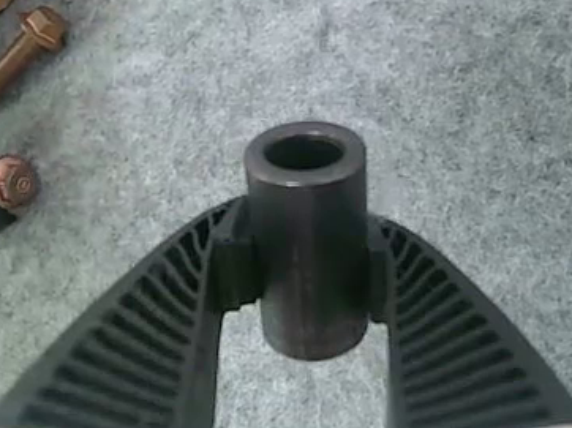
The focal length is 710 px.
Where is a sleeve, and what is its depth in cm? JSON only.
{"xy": [305, 202], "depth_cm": 11.0}
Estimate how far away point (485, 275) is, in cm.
21.0
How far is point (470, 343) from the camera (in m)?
0.095
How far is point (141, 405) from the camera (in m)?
0.084
